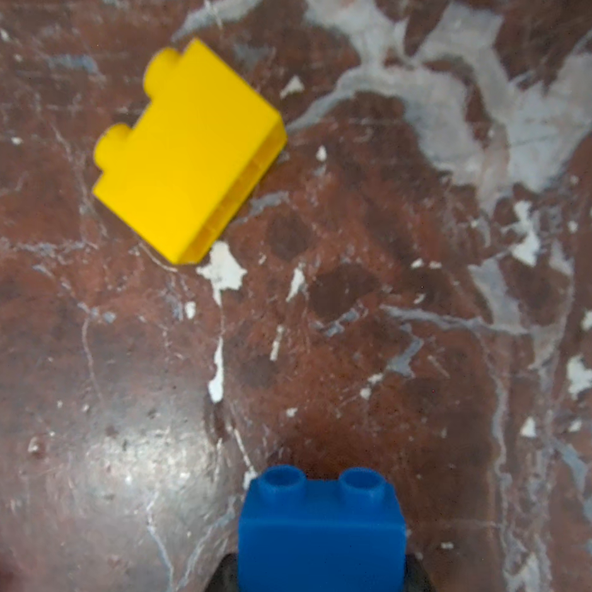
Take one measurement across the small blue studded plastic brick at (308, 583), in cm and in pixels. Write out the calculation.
Physical size ~ 3.1 cm
Edge pixels: (238, 581), (401, 586)
Size in pixels = sqrt((401 - 238)**2 + (586 - 581)**2) = 163 px
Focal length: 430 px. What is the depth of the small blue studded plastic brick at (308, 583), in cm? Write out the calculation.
Distance = focal length * physical size / size in pixels = 430 * 3.1 / 163 = 8.2 cm
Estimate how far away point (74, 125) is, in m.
0.091
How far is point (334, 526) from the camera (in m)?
0.080
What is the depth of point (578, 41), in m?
0.085
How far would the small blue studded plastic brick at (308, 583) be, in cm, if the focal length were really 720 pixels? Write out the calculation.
Distance = focal length * physical size / size in pixels = 720 * 3.1 / 163 = 13.7 cm
